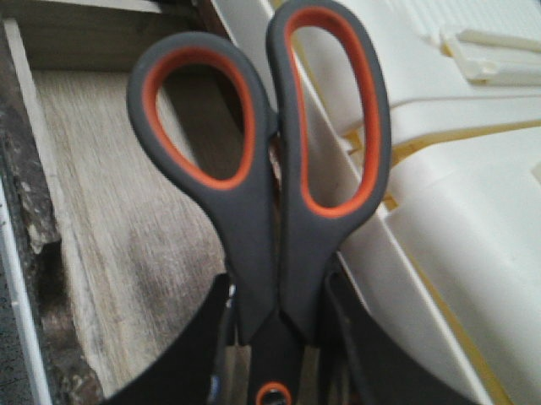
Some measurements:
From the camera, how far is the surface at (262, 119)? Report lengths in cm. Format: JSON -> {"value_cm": 11.8}
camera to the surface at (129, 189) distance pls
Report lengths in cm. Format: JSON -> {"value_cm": 23.0}
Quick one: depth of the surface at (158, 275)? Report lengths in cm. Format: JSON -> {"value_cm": 21.4}
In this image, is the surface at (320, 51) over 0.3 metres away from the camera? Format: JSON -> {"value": false}
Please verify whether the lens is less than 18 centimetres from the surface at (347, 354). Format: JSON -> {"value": true}
